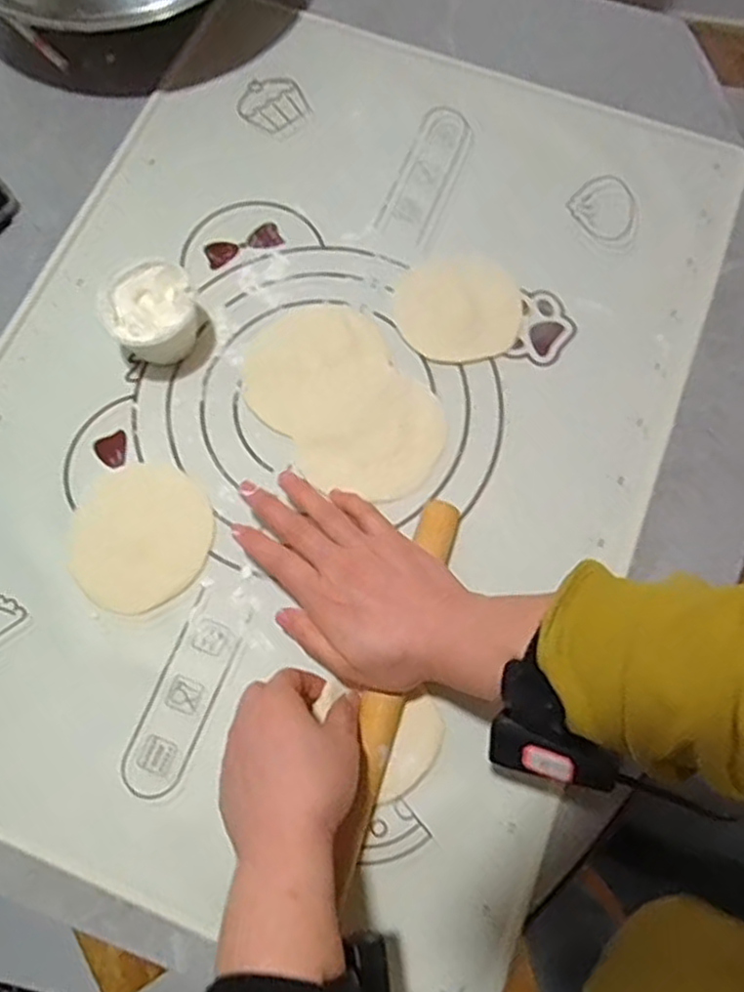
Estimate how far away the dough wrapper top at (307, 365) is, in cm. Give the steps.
Edge pixels: (241, 370), (389, 369)
Real size ≈ 11.3 cm
Apparent size = √((389 − 241)² + (370 − 369)²) = 148 px
Focal length ≈ 710 px
Depth = focal length × real size ÷ apparent size = 710 × 11.3 ÷ 148 = 54.2 cm
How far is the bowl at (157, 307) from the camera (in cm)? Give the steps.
Edge pixels: (154, 260), (154, 366)
Real size ≈ 7.7 cm
Apparent size = 366 − 260 = 106 px
Depth = focal length × real size ÷ apparent size = 710 × 7.7 ÷ 106 = 51.6 cm
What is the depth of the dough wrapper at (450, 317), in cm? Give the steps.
Edge pixels: (392, 312), (523, 313)
Real size ≈ 10.3 cm
Apparent size = √((523 − 392)² + (313 − 312)²) = 131 px
Depth = focal length × real size ÷ apparent size = 710 × 10.3 ÷ 131 = 55.8 cm
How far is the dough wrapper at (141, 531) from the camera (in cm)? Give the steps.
Edge pixels: (141, 464), (141, 615)
Real size ≈ 10.7 cm
Apparent size = 615 − 464 = 151 px
Depth = focal length × real size ÷ apparent size = 710 × 10.7 ÷ 151 = 50.3 cm
